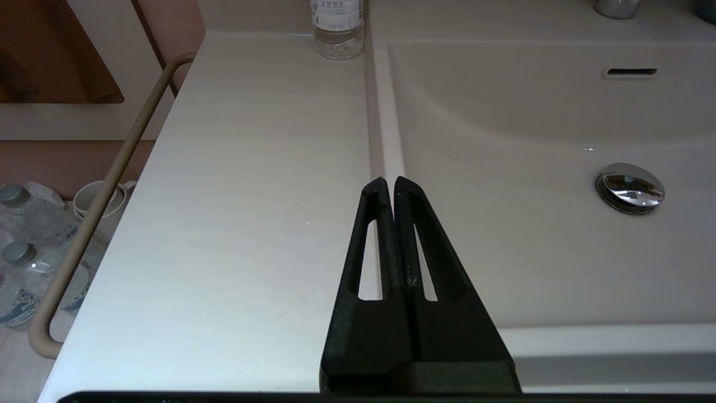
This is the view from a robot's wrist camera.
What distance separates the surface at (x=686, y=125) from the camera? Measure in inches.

Approx. 18.3 inches.

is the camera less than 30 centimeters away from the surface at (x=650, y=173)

No.

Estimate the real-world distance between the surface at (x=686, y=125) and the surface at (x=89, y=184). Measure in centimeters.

Approx. 103.8 centimeters.

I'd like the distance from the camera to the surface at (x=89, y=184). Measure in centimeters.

Approx. 75.9 centimeters.

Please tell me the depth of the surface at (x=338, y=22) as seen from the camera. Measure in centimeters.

Approx. 45.0 centimeters.

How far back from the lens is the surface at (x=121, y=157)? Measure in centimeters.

Approx. 38.8 centimeters.

